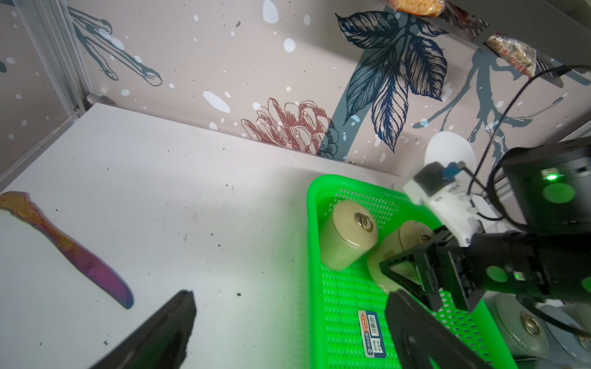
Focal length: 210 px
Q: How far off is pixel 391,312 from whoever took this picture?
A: 94 mm
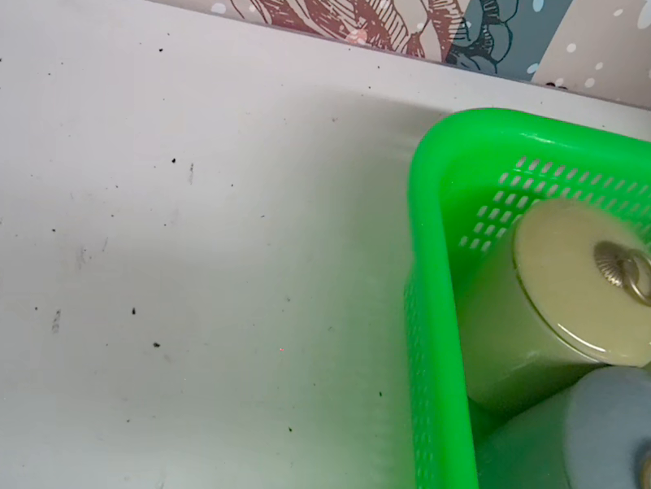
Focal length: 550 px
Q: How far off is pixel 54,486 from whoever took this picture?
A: 230 mm
